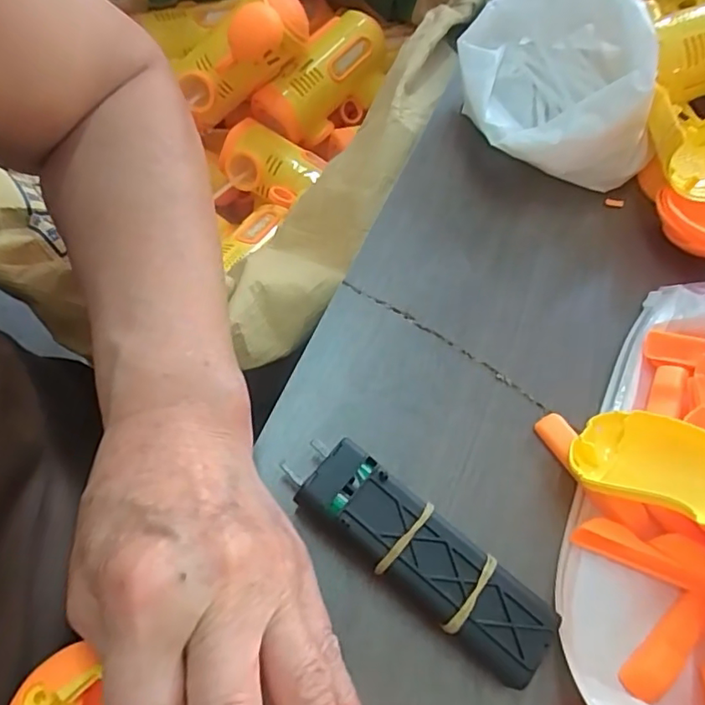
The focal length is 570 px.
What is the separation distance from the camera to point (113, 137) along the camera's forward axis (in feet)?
0.803

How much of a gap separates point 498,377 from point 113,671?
204mm

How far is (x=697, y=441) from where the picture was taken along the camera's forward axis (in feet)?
0.764

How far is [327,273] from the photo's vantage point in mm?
344

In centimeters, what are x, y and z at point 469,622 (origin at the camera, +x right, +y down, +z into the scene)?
(4.4, 10.1, 21.5)

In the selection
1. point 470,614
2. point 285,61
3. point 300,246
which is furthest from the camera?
point 285,61

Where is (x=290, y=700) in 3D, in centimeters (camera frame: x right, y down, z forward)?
(-1.6, 9.2, 15.2)

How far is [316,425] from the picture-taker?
0.261 m

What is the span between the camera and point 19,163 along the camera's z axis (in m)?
0.268

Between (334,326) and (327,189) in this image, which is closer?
(334,326)

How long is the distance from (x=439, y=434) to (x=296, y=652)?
0.130 meters

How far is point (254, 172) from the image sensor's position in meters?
0.499

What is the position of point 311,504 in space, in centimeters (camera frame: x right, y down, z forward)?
(-1.6, 6.0, 22.9)

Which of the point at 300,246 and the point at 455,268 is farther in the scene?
the point at 300,246

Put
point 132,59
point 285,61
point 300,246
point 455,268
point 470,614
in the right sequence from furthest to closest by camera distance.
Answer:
point 285,61, point 300,246, point 455,268, point 132,59, point 470,614

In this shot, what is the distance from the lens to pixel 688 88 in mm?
360

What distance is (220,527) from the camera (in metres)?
0.168

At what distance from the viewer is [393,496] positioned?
23.0cm

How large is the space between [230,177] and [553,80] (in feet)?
0.895

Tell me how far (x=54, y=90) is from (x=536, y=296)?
0.816ft

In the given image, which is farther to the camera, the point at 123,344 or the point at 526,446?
the point at 526,446

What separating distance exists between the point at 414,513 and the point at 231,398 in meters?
0.085

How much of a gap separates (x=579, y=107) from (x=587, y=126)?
0.014 meters
